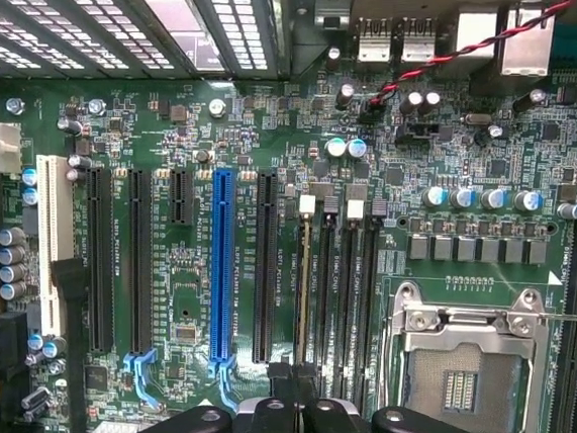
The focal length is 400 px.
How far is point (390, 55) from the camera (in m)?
0.16
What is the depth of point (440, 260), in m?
0.18
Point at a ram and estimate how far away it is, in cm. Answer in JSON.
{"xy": [303, 293], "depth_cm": 18.6}
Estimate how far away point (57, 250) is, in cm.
18.4
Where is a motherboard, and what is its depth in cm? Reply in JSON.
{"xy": [249, 132], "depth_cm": 18.4}
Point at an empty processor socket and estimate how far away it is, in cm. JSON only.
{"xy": [466, 374], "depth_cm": 18.6}
